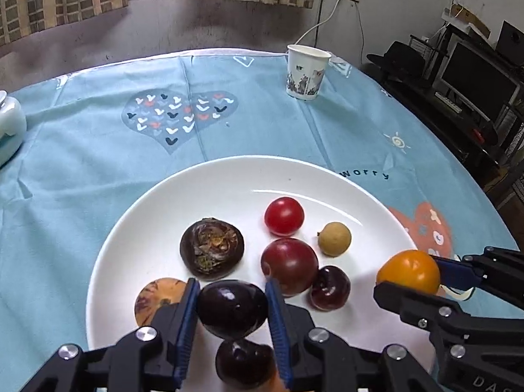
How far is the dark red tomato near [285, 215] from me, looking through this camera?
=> roughly 19.9 cm
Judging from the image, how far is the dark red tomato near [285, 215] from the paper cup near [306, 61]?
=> roughly 28.2 cm
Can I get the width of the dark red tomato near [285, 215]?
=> roughly 3.1 cm
